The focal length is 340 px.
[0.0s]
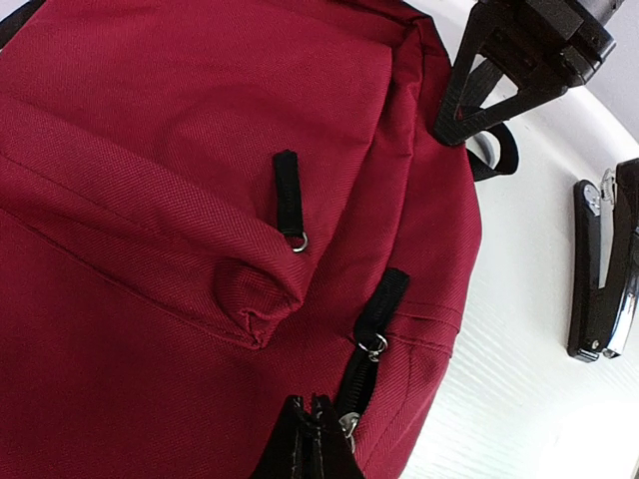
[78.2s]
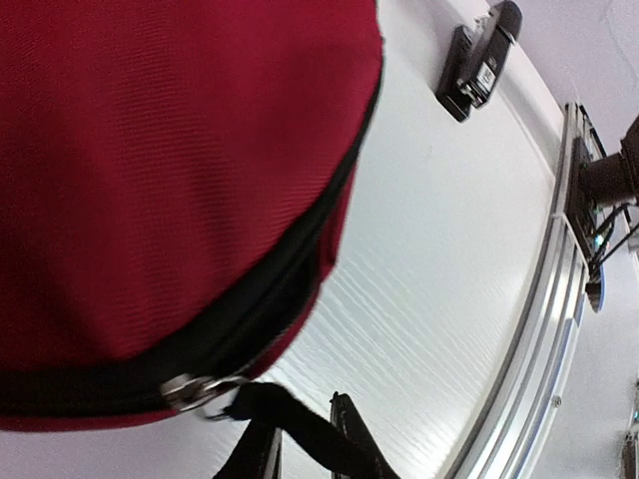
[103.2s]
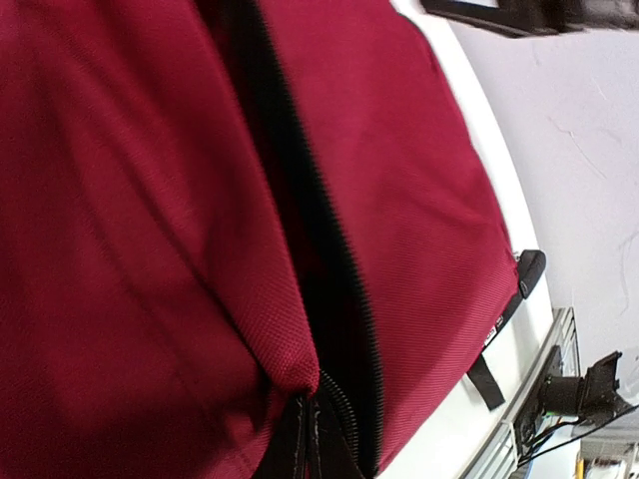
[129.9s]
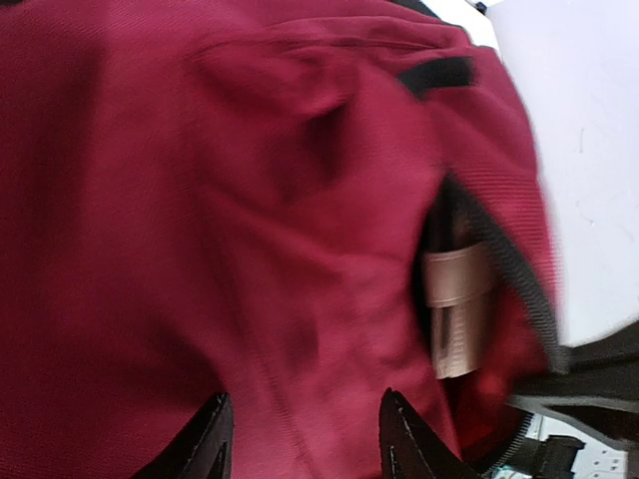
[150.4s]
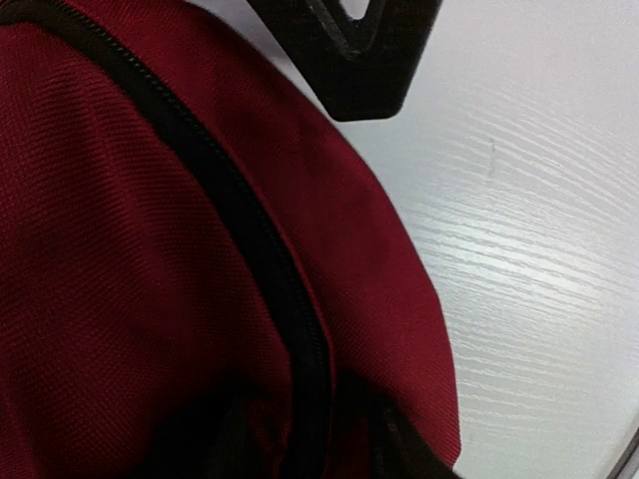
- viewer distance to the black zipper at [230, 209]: 8.7 cm
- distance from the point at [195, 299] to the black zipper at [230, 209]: 2.6 cm
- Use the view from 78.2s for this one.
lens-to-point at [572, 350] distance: 24.5 cm
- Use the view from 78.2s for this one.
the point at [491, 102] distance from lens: 28.6 cm
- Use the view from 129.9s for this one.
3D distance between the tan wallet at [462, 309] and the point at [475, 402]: 5.3 cm
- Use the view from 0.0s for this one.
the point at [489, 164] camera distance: 21.4 cm
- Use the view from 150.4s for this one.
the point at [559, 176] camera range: 11.5 cm
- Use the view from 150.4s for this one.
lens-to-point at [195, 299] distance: 8.6 cm
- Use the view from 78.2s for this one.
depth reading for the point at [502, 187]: 25.5 cm
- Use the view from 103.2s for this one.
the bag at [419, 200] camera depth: 14.5 cm
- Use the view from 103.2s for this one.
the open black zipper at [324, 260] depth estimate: 10.9 cm
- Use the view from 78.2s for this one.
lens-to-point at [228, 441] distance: 12.0 cm
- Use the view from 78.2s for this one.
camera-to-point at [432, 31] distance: 26.7 cm
